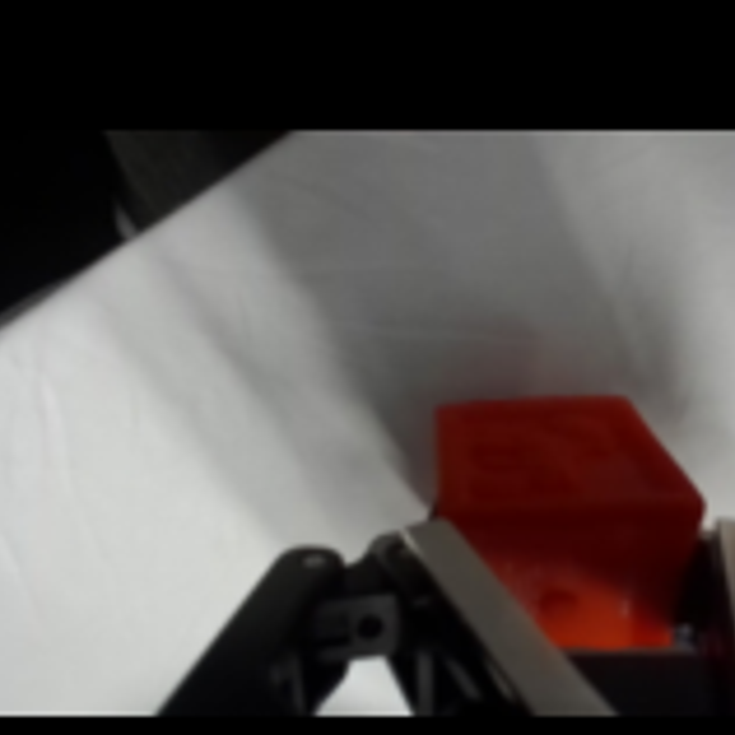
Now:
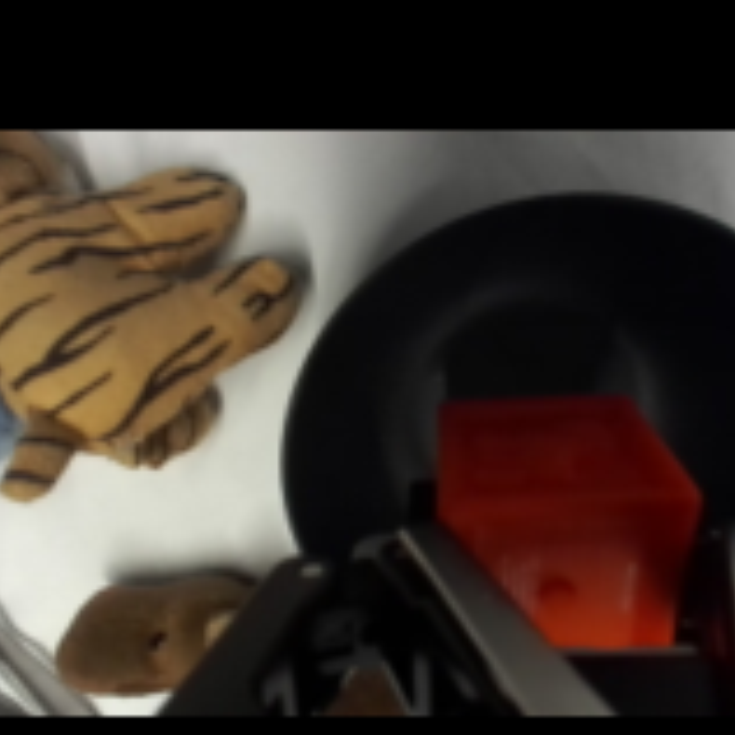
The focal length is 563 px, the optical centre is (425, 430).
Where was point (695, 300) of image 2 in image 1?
out of view
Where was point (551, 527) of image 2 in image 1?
moved
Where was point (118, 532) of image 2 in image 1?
out of view
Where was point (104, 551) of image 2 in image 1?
out of view
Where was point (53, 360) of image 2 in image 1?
out of view
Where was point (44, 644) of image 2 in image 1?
out of view
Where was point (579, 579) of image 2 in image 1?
moved
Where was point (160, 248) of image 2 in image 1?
out of view
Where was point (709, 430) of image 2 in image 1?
out of view
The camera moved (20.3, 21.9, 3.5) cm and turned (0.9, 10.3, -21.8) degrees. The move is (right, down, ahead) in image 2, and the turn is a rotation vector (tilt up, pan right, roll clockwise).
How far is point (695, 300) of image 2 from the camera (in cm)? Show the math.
In image 1: out of view, so can't triangulate
Depth by eye ≈ 18.1 cm
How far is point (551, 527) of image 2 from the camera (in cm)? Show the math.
In image 1: it moved, so can't triangulate
Depth by eye ≈ 11.4 cm
